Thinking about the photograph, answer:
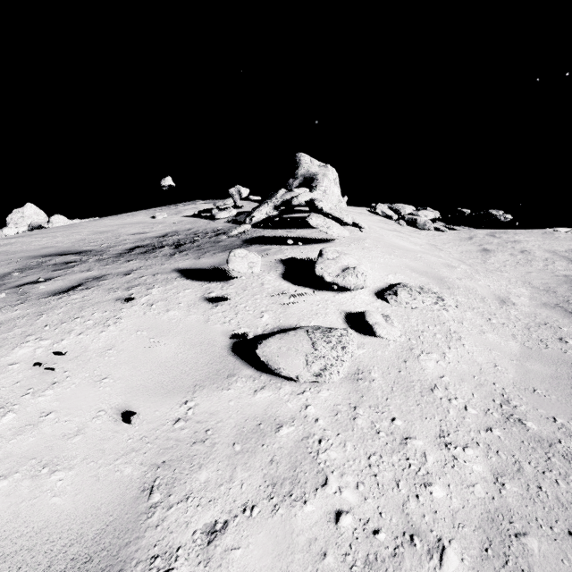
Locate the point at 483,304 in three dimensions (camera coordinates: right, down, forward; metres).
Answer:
(3.31, 0.31, 4.81)

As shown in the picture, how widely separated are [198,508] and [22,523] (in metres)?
0.90

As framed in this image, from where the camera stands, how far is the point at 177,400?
2.41m

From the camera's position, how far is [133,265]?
17.8 ft

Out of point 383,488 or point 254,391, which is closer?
point 383,488

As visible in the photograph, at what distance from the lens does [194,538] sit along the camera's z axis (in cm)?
150

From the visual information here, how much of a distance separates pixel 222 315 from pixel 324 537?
2452 millimetres

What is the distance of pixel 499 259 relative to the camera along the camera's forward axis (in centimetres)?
877

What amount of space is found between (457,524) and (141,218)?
13.1m

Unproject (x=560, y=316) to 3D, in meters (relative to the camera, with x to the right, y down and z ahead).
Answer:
(4.64, 0.52, 4.82)

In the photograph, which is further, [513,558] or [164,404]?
[164,404]

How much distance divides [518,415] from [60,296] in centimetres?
552

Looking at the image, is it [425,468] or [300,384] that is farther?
[300,384]

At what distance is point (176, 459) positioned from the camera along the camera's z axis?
1910 millimetres

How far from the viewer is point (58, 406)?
7.45 feet

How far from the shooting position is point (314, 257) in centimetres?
539

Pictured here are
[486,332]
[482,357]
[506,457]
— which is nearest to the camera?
[506,457]

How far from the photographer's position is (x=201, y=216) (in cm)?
1168

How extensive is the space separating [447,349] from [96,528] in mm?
3439

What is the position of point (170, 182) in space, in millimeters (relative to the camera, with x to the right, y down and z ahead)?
(-5429, -4842, 13414)

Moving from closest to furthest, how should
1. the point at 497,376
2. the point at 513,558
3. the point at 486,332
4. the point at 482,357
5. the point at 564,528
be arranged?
the point at 513,558, the point at 564,528, the point at 497,376, the point at 482,357, the point at 486,332

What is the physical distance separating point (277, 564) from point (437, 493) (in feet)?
3.54

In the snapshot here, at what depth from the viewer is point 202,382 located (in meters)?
2.63
